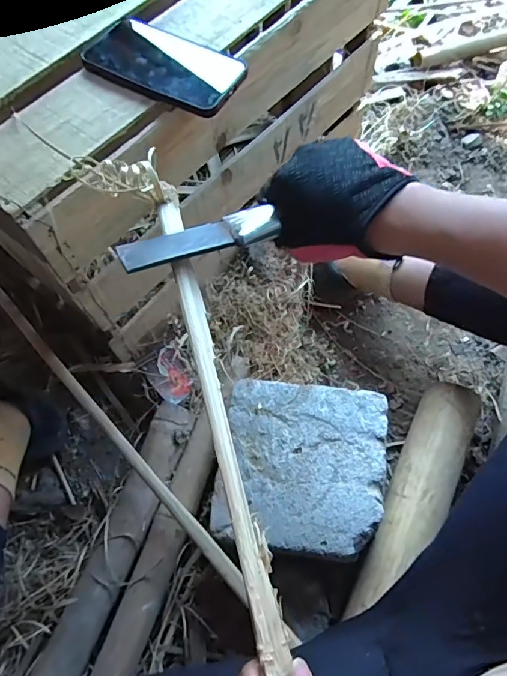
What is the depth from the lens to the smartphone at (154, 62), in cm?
46.3
